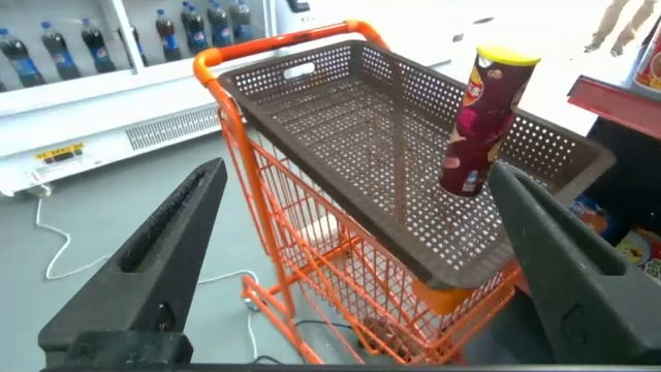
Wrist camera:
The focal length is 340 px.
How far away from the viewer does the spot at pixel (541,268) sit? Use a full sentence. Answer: In camera coordinates, the spot at pixel (541,268) has a depth of 96 millimeters.
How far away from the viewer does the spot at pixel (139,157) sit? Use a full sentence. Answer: In camera coordinates, the spot at pixel (139,157) has a depth of 1609 millimeters.
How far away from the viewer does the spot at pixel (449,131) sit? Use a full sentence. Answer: In camera coordinates, the spot at pixel (449,131) has a depth of 613 millimeters.
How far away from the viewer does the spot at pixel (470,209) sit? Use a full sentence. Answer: In camera coordinates, the spot at pixel (470,209) has a depth of 479 millimeters.
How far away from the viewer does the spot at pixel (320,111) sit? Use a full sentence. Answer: In camera coordinates, the spot at pixel (320,111) has a depth of 642 millimeters.
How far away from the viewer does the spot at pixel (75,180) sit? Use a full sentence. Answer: In camera coordinates, the spot at pixel (75,180) has a depth of 1515 millimeters.
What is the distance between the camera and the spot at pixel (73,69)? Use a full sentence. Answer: Relative to the camera, the spot at pixel (73,69) sits at a depth of 1387 millimeters.
